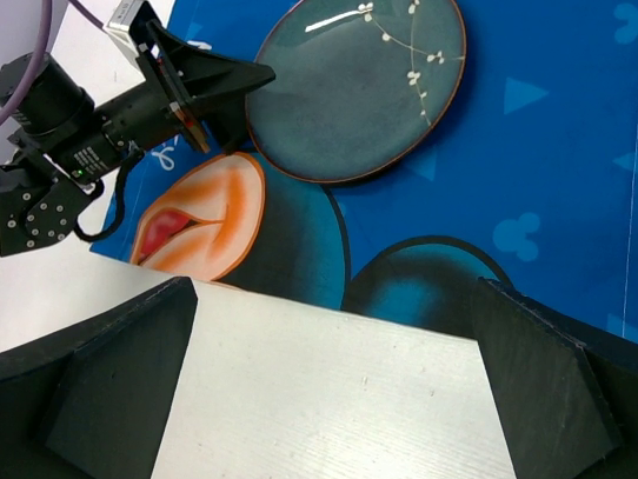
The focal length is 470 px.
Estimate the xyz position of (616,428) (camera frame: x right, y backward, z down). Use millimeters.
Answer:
(47, -72, 30)

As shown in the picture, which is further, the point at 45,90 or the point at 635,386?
the point at 45,90

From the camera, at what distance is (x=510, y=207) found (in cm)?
33.6

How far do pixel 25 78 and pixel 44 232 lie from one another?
5.16 inches

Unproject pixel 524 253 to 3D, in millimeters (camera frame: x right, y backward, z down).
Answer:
(145, -324, 10)

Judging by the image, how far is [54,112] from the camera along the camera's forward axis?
36.8cm

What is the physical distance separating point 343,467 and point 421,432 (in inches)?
2.69

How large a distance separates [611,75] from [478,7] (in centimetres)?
12.8

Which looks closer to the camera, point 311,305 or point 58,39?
point 311,305

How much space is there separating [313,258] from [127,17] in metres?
0.299

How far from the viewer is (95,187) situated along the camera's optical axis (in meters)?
0.431

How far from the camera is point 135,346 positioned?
10.9cm

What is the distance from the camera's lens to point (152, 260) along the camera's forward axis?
0.503m

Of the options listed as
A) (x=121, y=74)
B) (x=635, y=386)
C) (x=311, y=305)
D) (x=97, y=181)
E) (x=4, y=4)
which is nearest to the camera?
(x=635, y=386)

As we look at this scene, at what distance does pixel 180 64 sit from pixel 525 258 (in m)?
0.330

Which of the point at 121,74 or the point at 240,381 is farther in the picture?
the point at 121,74

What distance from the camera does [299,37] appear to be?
0.457 m

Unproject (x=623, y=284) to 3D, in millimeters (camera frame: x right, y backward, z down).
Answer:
(195, -291, 29)

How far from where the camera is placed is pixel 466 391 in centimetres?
32.3

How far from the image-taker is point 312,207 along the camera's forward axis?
0.419 m

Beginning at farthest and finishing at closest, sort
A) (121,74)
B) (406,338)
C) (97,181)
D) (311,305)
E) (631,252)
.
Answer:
(121,74)
(97,181)
(311,305)
(406,338)
(631,252)

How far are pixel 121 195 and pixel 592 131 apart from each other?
45.4cm

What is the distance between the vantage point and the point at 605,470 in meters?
0.075
